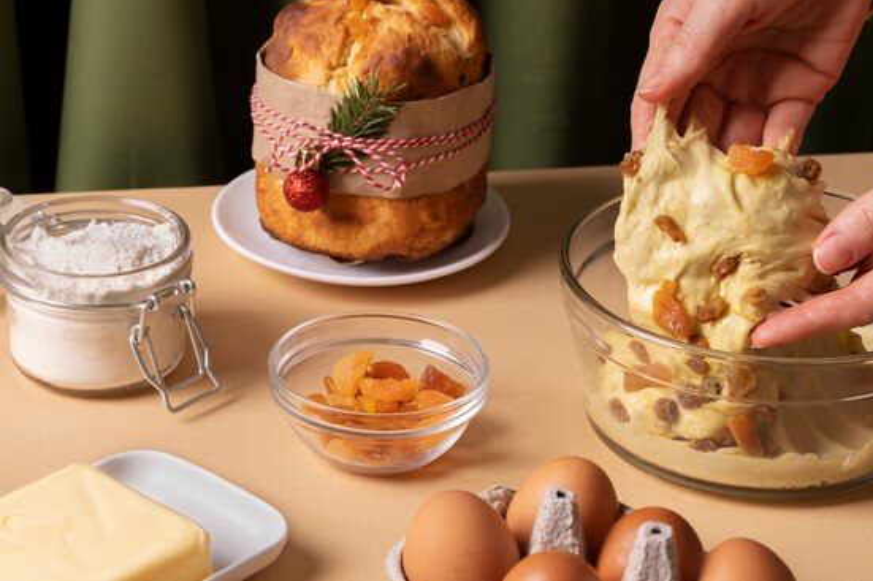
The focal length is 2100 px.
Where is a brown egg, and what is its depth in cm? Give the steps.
Location: (585, 497)
Opposite edges: (510, 502), (615, 496)
Apparent size = sqrt((615 - 510)**2 + (502 - 496)**2) = 105 px
Physical size ~ 4.4 cm
Depth = focal length * physical size / apparent size = 2100 * 4.4 / 105 = 88.0 cm
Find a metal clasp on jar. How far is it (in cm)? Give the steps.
Location: (149, 347)
Opposite edges: (163, 290), (182, 409)
Apparent size = sqrt((182 - 163)**2 + (409 - 290)**2) = 121 px
Physical size ~ 5.9 cm
Depth = focal length * physical size / apparent size = 2100 * 5.9 / 121 = 102.4 cm
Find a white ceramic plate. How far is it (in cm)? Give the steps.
Location: (325, 269)
Opposite edges: (214, 228), (490, 254)
Apparent size = sqrt((490 - 214)**2 + (254 - 228)**2) = 277 px
Physical size ~ 15.4 cm
Depth = focal length * physical size / apparent size = 2100 * 15.4 / 277 = 116.8 cm
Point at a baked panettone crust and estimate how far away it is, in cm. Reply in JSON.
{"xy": [404, 65], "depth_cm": 110.8}
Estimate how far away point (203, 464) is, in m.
0.985
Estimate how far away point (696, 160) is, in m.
0.989
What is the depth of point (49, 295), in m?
1.010
